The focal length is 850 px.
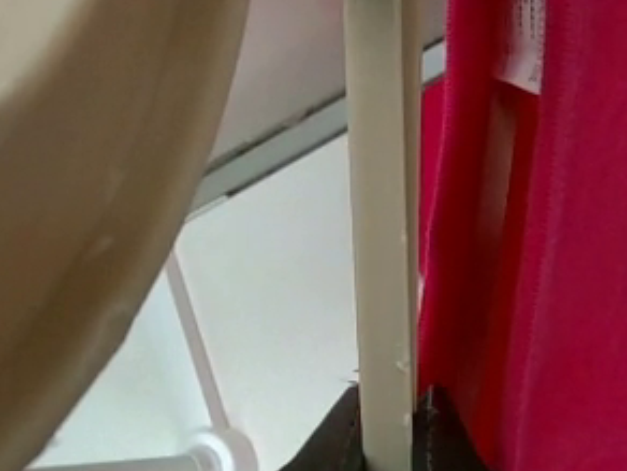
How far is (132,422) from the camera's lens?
66.9cm

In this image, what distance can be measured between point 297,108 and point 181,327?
182 millimetres

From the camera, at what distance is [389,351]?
10.7cm

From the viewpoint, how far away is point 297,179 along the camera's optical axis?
0.629 meters

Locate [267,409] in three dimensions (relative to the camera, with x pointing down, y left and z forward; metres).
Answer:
(0.124, 0.032, 0.608)

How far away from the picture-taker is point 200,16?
0.242ft

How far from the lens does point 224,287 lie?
0.646 m

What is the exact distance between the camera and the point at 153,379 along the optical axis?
2.181 ft

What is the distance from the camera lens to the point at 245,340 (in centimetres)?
62.7

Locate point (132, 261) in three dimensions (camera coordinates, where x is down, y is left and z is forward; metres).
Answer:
(0.002, 0.014, 0.071)

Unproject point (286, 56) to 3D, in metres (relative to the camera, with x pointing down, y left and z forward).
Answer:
(-0.118, 0.016, 0.584)

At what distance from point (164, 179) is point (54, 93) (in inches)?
0.53

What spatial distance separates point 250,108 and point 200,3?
562 mm

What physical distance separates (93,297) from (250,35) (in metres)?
0.507

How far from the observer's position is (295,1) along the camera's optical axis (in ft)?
1.758

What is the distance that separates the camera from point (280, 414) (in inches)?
23.69

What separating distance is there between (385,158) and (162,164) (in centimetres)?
3.3
